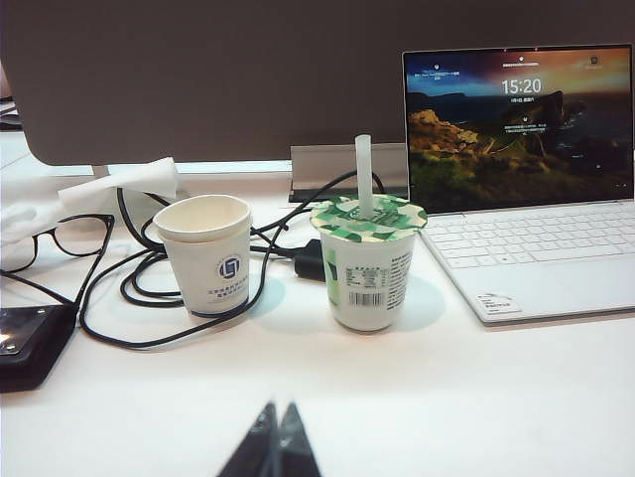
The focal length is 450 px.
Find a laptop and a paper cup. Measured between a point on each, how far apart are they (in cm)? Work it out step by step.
Laptop: at (519, 133), depth ≈ 56.5 cm
Paper cup: at (216, 288), depth ≈ 36.9 cm
Offset in the image plane ≈ 37.3 cm
Depth offset = 56.5 - 36.9 = 19.6 cm
Total distance = √(offset in the image plane² + depth offset²) = √(37.3² + 19.6²) = 42.1 cm
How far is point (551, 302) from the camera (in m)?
0.393
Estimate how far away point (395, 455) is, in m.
0.273
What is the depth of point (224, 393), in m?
0.322
